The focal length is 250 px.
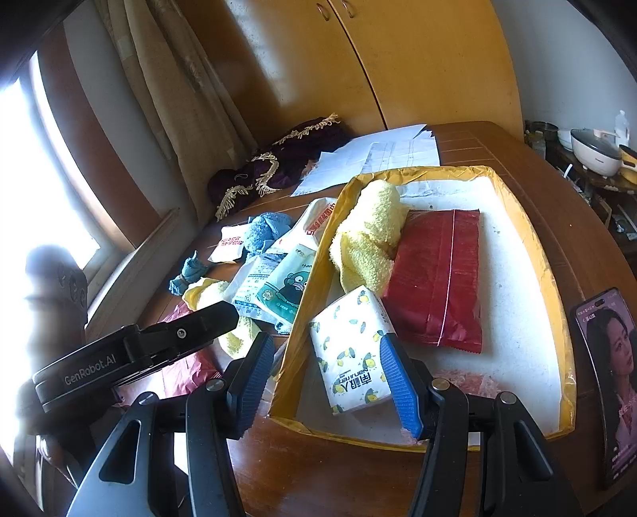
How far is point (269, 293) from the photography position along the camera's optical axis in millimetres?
221

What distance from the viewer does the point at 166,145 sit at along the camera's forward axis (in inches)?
18.01

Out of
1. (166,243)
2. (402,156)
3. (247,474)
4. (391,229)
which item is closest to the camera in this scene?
(247,474)

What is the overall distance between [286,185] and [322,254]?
1.194 feet

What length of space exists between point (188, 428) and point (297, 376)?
11.1 centimetres

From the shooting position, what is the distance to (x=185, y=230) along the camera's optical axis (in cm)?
54.7

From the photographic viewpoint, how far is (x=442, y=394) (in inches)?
2.71

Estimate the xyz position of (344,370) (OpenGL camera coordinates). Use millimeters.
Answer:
(12, -60, -143)

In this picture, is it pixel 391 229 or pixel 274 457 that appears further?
pixel 391 229

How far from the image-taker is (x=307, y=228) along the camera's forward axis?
284mm

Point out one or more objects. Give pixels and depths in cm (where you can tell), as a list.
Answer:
- tray [529, 247]: 15.6 cm
- phone [609, 381]

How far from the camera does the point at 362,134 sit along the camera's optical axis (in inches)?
24.60

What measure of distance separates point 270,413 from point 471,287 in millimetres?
162

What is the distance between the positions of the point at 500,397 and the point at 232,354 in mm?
232

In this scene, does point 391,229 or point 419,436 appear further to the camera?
point 391,229

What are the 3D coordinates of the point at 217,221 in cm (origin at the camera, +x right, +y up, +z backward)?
(-26.8, 13.0, -55.9)

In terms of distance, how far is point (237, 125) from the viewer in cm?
63.4

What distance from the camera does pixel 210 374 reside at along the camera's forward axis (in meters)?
0.211
